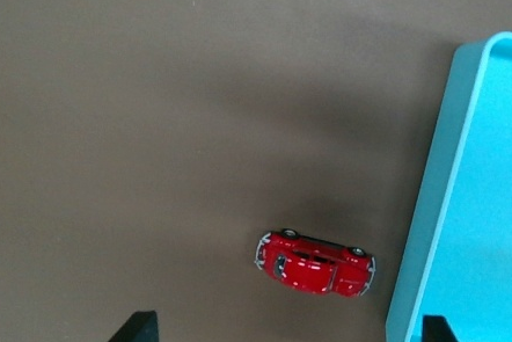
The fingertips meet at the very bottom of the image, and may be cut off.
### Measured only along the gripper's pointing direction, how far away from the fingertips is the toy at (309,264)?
~24.3 centimeters

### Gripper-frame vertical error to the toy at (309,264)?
down 6.2 centimeters

